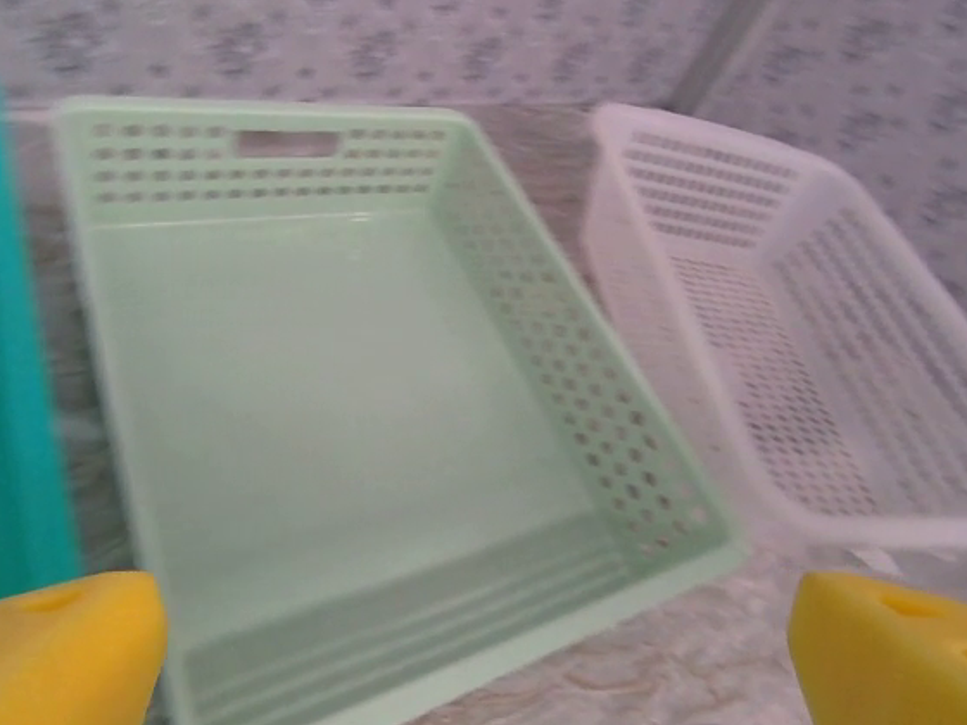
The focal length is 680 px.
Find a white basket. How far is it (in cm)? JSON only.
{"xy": [827, 380], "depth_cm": 54.5}
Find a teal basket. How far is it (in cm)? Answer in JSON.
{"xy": [18, 520], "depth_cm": 20.6}
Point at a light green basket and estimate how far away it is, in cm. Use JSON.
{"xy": [406, 472], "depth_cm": 37.4}
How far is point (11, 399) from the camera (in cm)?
22.0
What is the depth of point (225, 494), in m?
0.331
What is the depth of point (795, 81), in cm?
73.1
